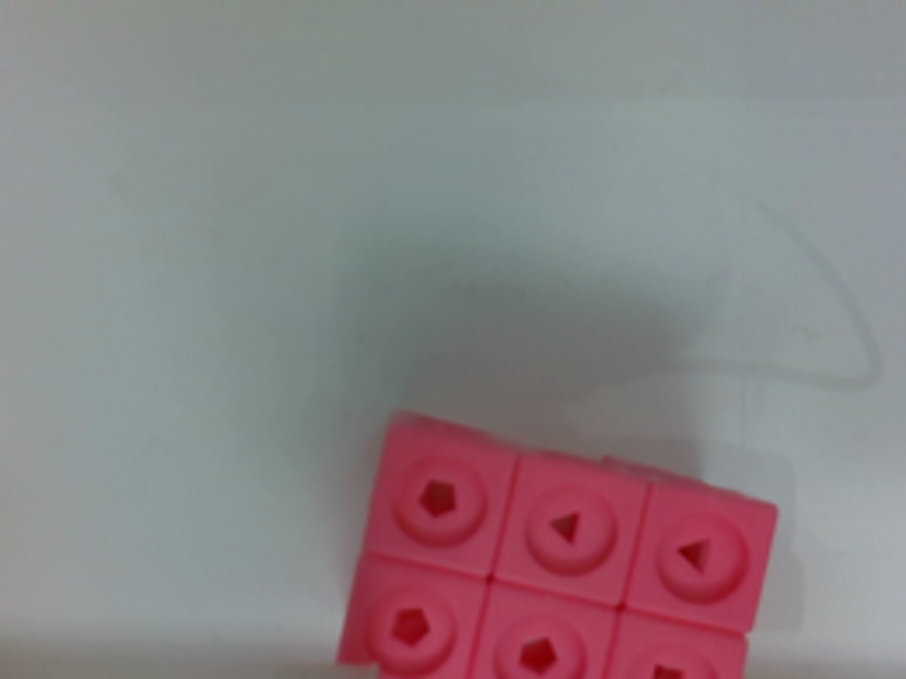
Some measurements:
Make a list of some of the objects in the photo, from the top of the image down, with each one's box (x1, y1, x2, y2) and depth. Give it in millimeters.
1. pink plastic cube: [364, 416, 518, 578]; 162 mm
2. pink plastic cube: [493, 455, 647, 606]; 160 mm
3. pink plastic cube: [626, 483, 777, 634]; 160 mm

